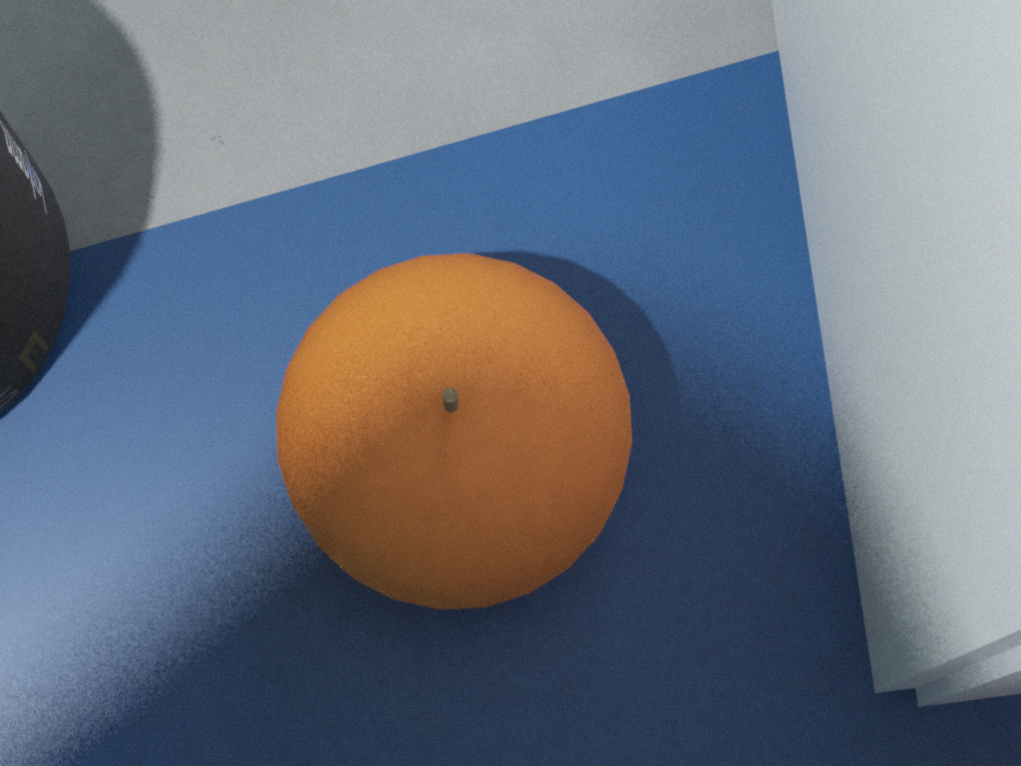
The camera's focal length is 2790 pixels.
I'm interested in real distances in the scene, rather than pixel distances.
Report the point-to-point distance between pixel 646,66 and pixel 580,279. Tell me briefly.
About 4.3 cm, straight-line.

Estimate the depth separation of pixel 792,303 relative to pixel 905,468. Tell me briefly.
Approximately 7.9 cm.

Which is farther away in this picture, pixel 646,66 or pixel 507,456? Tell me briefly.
Looks like pixel 646,66.

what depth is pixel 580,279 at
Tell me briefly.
Maybe 52.3 cm.

